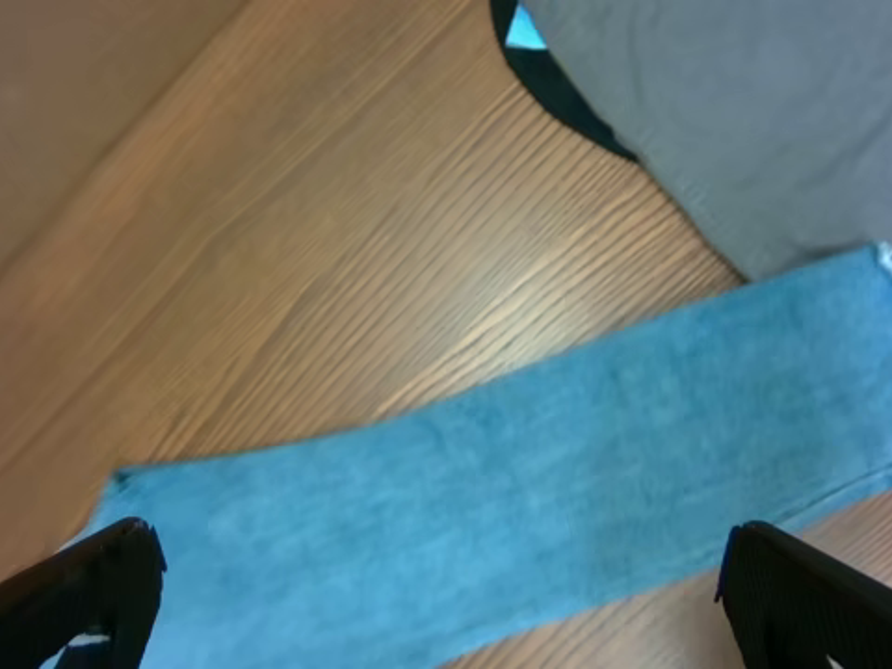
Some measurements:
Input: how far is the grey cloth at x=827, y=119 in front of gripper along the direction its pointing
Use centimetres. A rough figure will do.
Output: 35 centimetres.
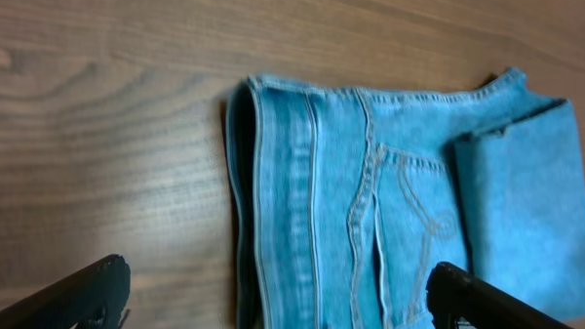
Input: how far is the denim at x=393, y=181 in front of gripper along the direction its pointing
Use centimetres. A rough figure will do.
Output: 16 centimetres.
